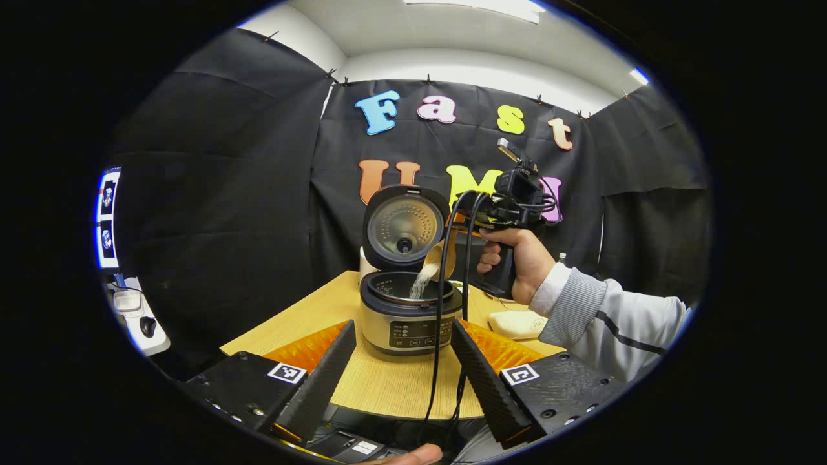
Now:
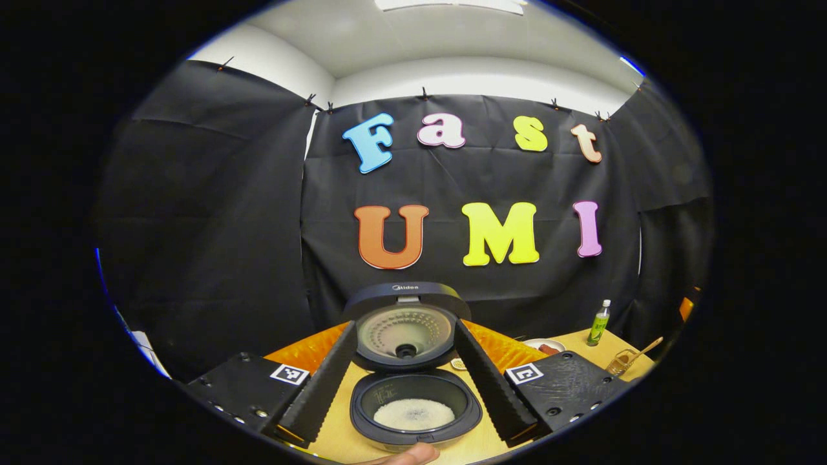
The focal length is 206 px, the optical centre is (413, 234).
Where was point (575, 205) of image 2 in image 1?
[540, 179]
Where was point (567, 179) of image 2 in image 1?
[537, 158]
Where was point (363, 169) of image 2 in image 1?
[369, 132]
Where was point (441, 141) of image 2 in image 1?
[436, 117]
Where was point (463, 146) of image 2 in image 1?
[453, 123]
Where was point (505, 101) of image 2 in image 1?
[495, 92]
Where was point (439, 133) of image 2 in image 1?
[435, 110]
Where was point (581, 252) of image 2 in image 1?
[543, 217]
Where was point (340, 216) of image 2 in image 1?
[347, 165]
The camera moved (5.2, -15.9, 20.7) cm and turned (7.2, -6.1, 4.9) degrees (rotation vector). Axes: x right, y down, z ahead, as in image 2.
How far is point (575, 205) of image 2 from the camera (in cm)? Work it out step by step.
Match in image 1: (540, 179)
Lens distortion: too large to triangulate
Estimated depth ≈ 73.6 cm
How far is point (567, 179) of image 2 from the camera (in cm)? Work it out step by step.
Match in image 1: (537, 158)
Lens distortion: too large to triangulate
Estimated depth ≈ 76.0 cm
